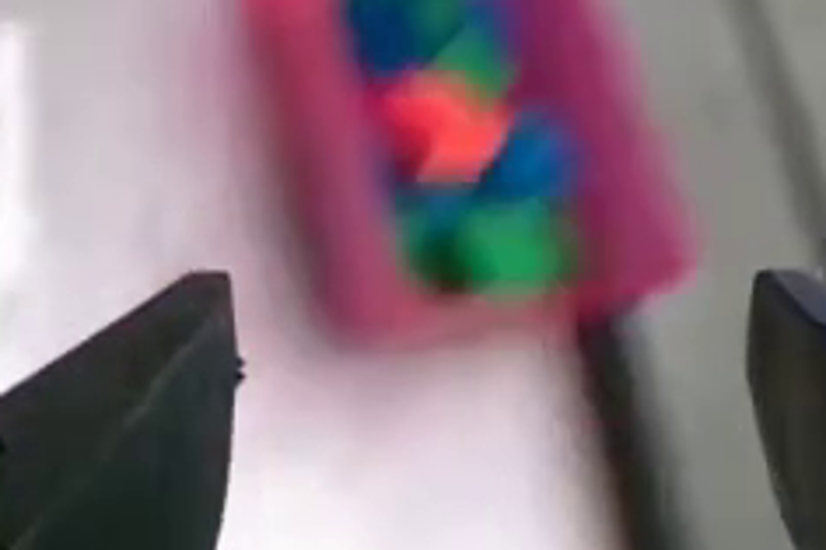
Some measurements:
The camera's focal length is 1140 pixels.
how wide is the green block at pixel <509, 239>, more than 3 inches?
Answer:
No
